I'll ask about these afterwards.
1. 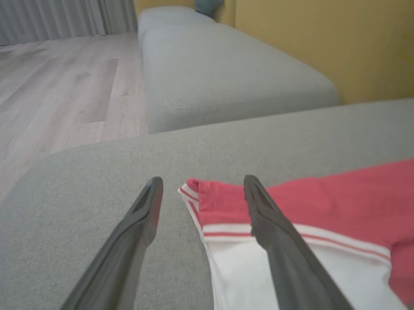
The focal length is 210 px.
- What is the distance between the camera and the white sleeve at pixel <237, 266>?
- around 171 millimeters
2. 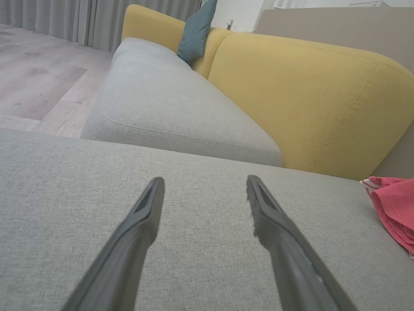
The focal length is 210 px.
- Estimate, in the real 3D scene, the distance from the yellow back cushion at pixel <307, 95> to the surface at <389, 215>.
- around 459 millimeters
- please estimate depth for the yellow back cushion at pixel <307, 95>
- around 672 millimeters
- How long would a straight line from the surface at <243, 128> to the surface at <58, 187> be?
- around 522 millimeters
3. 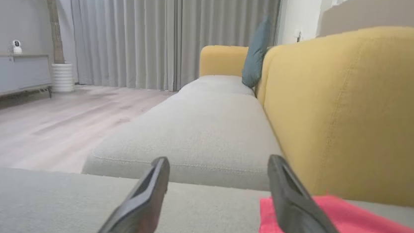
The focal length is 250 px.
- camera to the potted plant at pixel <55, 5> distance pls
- around 3110 millimeters
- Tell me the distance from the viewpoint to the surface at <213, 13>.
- around 3592 millimeters
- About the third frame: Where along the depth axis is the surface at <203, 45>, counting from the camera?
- around 3695 millimeters
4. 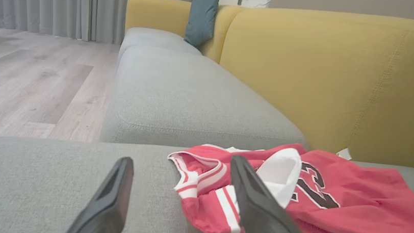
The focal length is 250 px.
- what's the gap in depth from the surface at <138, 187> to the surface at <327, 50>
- around 487 millimeters
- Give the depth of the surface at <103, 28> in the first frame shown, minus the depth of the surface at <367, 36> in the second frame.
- 2063 millimeters
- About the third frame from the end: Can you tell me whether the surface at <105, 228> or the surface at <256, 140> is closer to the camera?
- the surface at <105, 228>
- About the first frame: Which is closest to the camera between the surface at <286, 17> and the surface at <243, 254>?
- the surface at <243, 254>
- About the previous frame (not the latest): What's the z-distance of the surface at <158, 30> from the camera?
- around 3710 millimeters
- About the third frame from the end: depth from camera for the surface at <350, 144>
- around 604 millimeters
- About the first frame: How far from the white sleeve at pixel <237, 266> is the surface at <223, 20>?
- around 1728 millimeters
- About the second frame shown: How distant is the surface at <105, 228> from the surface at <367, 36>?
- around 1132 millimeters
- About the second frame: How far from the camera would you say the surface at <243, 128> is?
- around 641 millimeters
